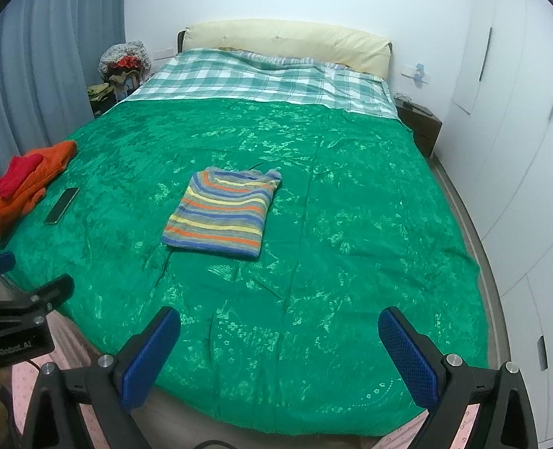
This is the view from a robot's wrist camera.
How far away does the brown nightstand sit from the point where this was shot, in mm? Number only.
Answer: 1460
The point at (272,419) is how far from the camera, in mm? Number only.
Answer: 242
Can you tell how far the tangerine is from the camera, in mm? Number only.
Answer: tangerine not visible
